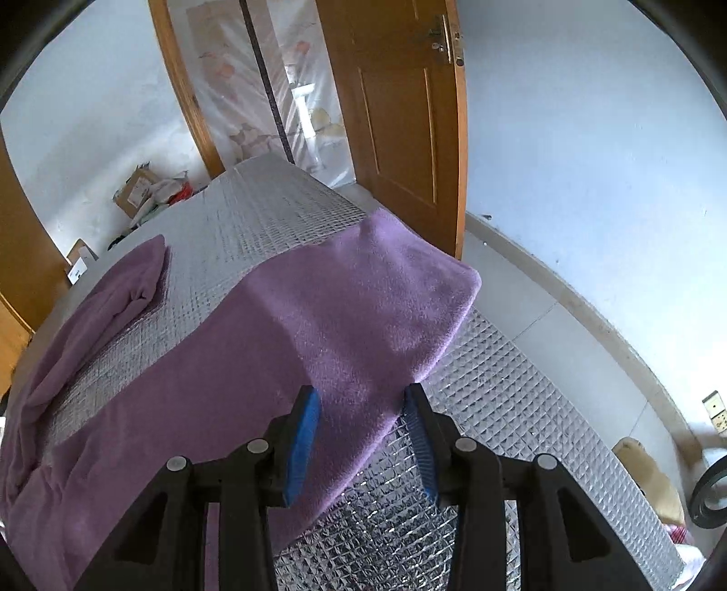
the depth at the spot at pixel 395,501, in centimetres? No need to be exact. 10
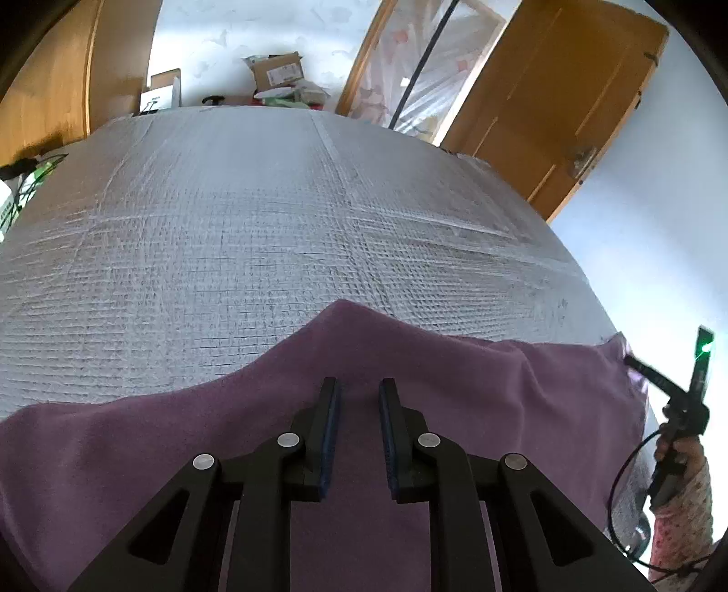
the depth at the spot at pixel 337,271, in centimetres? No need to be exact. 18
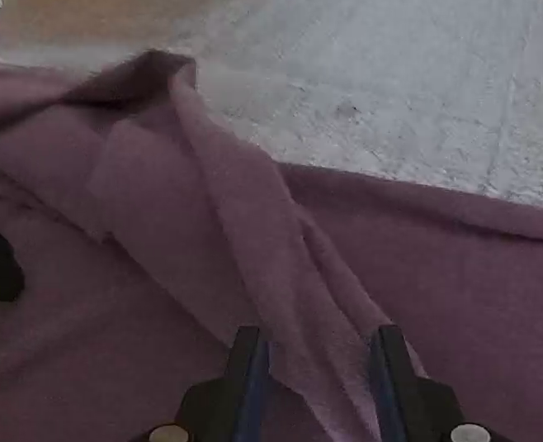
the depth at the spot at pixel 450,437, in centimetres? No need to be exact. 7
